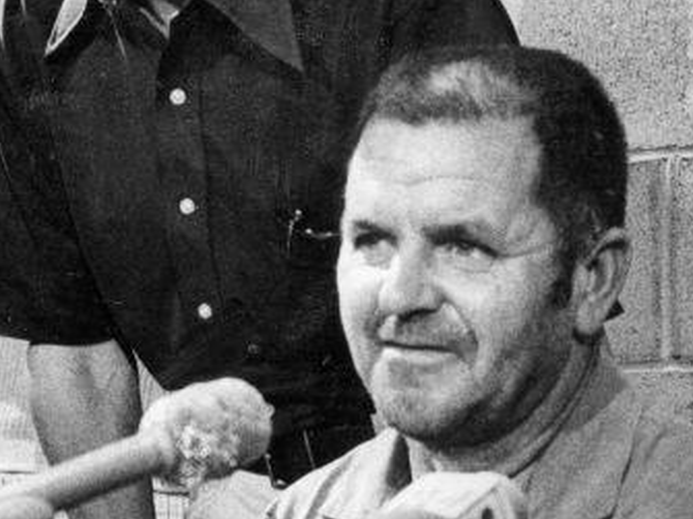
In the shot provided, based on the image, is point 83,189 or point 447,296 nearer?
point 447,296

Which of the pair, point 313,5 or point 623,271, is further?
point 313,5

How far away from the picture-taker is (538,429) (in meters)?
1.97

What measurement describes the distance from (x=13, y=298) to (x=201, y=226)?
0.94 feet

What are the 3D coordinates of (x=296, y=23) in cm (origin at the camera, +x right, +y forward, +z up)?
(-6, 263, 27)

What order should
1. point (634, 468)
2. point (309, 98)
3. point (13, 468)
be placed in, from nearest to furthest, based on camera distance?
point (634, 468) → point (309, 98) → point (13, 468)

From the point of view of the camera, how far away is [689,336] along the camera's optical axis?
2.92 metres

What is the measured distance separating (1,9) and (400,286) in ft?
3.36

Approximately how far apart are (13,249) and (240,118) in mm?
351

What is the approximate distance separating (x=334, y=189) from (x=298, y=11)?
0.21 meters

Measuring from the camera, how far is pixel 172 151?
8.83ft

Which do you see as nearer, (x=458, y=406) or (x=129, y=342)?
(x=458, y=406)

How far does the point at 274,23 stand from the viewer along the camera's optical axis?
2.62 metres

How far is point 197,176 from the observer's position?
105 inches

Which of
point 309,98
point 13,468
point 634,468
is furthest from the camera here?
point 13,468

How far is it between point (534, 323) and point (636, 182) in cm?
106

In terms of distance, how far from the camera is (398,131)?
1.99 metres

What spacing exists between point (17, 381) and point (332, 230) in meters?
0.64

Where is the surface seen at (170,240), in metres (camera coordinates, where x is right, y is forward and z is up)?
(-0.21, 2.70, 0.02)

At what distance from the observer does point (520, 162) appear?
77.8 inches

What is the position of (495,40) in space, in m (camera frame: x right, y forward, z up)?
(0.17, 2.52, 0.24)

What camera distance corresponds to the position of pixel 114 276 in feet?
9.04

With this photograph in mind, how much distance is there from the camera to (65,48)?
274 cm
